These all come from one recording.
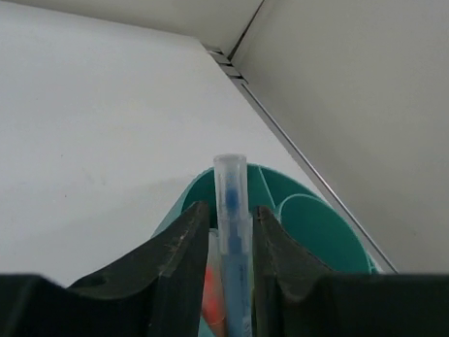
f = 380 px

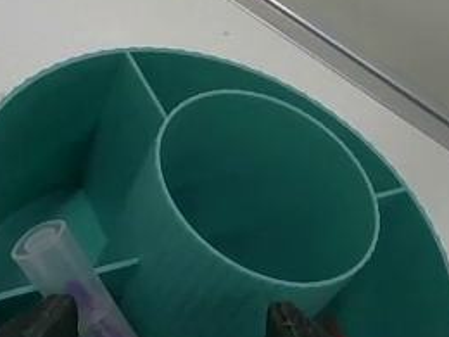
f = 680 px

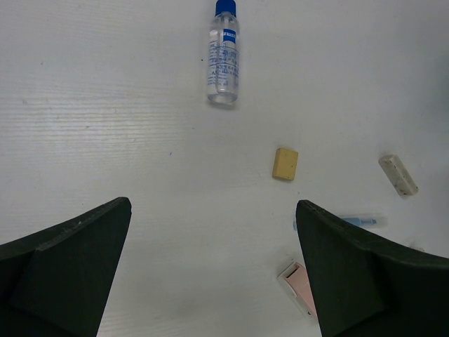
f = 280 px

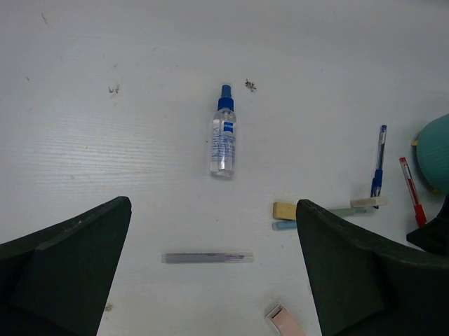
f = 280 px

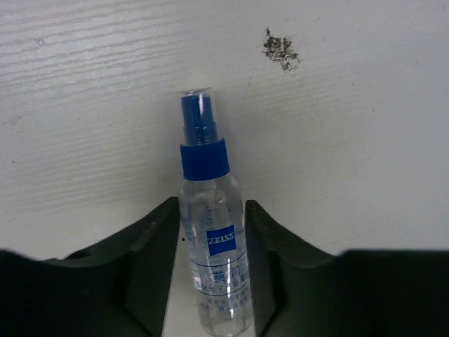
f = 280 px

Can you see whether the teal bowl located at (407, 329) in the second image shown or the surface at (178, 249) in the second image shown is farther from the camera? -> the teal bowl located at (407, 329) in the second image shown
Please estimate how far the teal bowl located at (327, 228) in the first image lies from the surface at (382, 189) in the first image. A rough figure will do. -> 353mm
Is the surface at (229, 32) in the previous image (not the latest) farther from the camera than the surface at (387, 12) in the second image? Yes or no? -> no
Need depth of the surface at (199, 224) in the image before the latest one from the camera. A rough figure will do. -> 361mm
